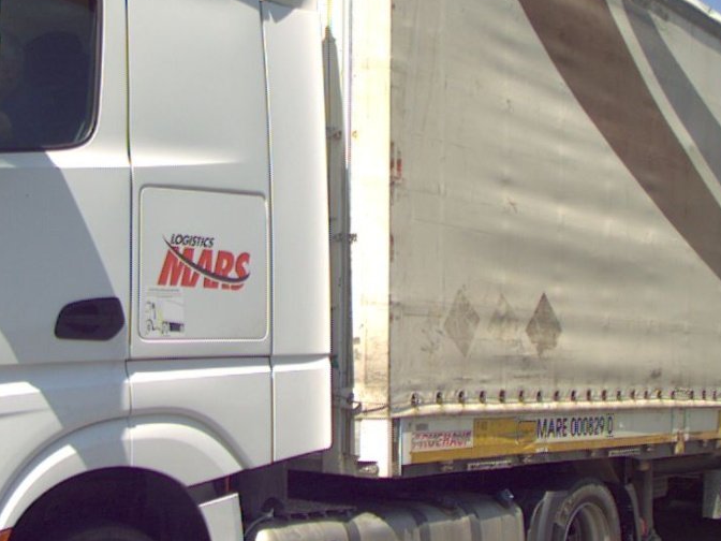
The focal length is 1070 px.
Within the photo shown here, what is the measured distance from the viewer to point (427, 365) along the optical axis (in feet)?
17.3

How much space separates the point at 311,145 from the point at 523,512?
2.42 m

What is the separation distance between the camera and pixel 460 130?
561 centimetres

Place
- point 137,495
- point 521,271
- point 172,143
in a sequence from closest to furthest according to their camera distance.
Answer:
point 172,143, point 137,495, point 521,271

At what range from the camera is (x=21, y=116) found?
385cm

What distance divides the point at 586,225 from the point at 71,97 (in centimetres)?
347

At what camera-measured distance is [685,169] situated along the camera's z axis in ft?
25.6

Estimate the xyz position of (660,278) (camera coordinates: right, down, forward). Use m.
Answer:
(1.93, 0.07, 7.43)

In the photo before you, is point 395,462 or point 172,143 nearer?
point 172,143

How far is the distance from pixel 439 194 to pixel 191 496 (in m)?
1.91

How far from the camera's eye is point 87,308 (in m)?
3.80

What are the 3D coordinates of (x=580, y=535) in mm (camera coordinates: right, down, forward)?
(1387, 1639, 7016)

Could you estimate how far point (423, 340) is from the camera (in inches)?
207

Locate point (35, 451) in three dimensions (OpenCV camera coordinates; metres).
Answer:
(-1.12, 0.60, 3.55)

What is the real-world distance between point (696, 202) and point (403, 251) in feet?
11.3

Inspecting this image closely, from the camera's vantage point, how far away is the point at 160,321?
4014 mm

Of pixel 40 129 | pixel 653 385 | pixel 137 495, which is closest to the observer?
pixel 40 129

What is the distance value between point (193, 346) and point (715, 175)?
5245 millimetres

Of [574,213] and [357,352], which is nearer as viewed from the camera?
[357,352]

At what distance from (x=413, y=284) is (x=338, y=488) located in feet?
4.60

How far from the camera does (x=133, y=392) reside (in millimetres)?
3932

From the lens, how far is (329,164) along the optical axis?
4.95m

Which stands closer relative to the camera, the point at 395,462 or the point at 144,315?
the point at 144,315
